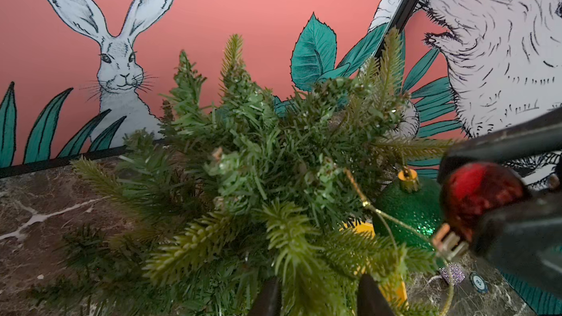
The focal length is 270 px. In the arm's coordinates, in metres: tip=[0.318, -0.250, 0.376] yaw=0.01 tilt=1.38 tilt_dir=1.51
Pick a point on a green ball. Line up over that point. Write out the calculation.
Green ball: pixel (403, 212)
Spot straight below the gripper: below the picture
Offset right in the picture ≈ 0.062 m
Offset up in the picture ≈ 0.057 m
Picture right, in the arm's axes = (cos(yaw), sin(yaw)) = (cos(0.01), sin(0.01)) = (1.000, 0.010)
Picture up, in the arm's axes = (-sin(yaw), cos(yaw)) = (-0.010, 1.000)
Move = offset right · picture right + offset up · picture up = 0.062 · (1.000, 0.010) + 0.057 · (-0.010, 1.000) = (0.061, 0.058) m
Goal = tip + move = (0.318, -0.250) + (0.061, 0.058) = (0.379, -0.192) m
Length of the move = √(0.061² + 0.058²) = 0.084 m
Lined up before moving (within 0.02 m)? 0.084 ≥ 0.02, so no
